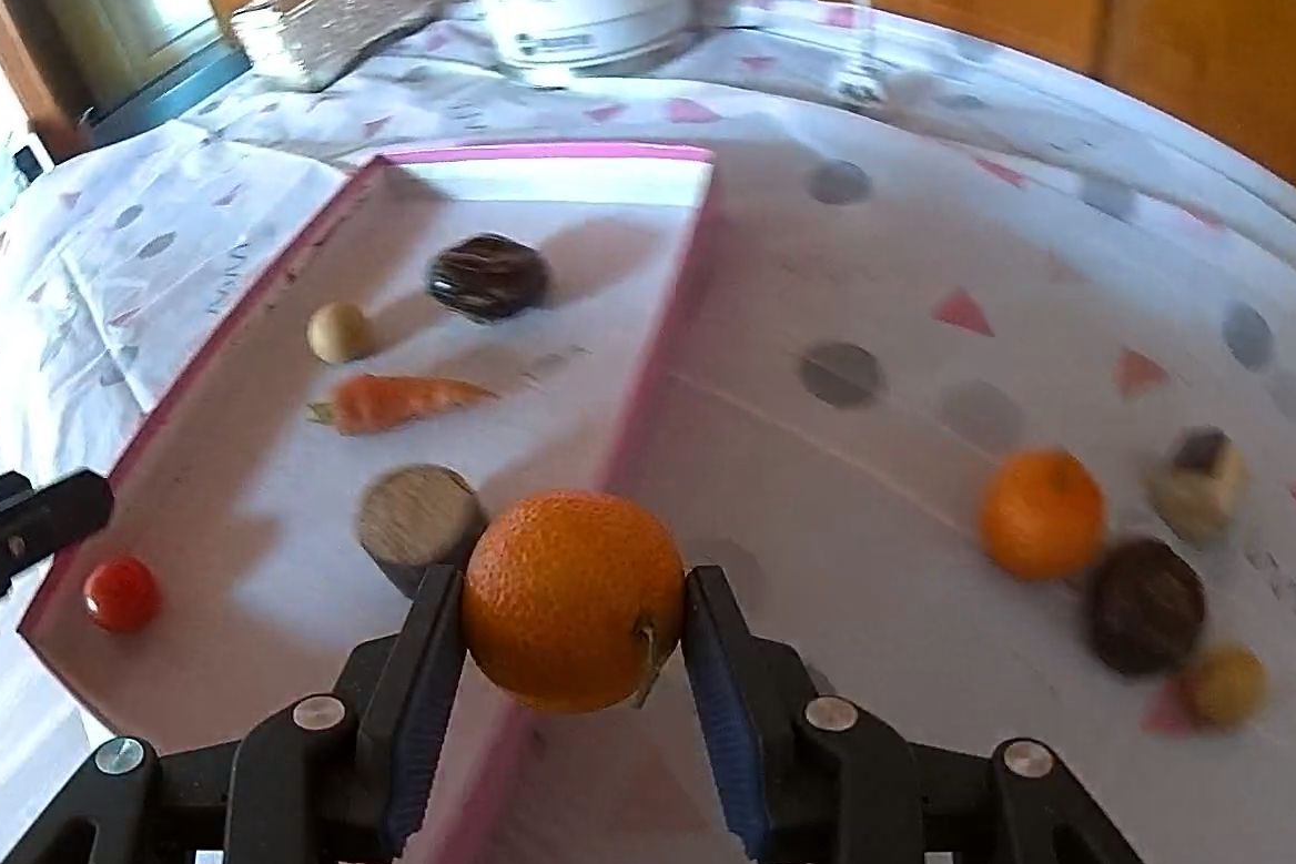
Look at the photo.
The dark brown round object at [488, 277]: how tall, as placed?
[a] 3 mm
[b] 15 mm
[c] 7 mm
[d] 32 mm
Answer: [d] 32 mm
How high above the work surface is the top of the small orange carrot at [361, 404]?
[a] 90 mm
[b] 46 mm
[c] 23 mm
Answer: [c] 23 mm
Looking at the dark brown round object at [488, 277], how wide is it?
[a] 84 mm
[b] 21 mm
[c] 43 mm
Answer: [c] 43 mm
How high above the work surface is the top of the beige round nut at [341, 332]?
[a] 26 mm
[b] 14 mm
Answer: [a] 26 mm
